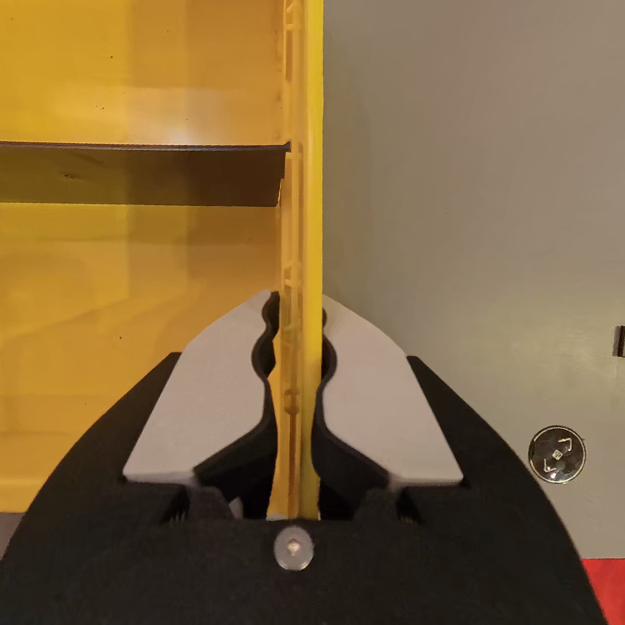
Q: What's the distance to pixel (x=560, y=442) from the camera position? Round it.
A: about 21 cm
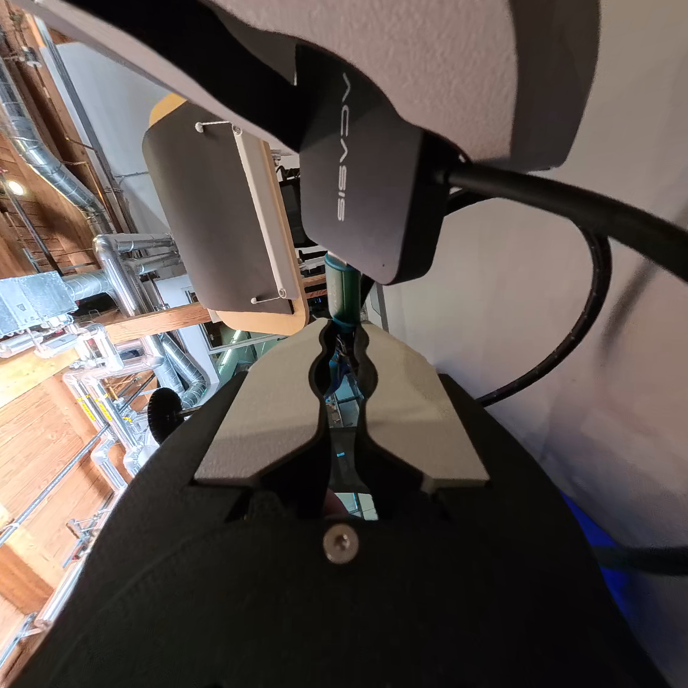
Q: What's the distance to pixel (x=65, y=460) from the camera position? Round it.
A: about 283 cm
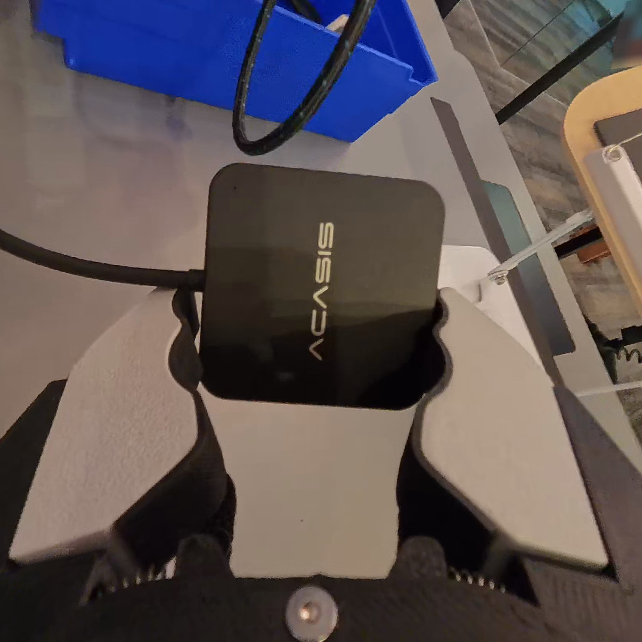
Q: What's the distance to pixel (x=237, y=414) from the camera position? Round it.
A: about 27 cm
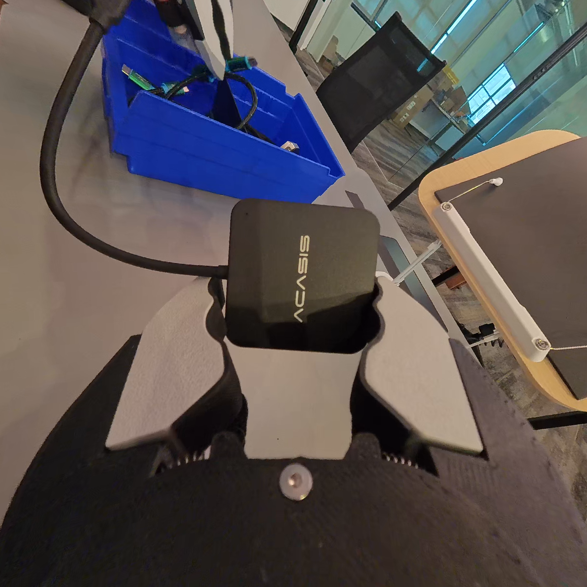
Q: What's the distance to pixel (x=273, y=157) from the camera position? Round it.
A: about 35 cm
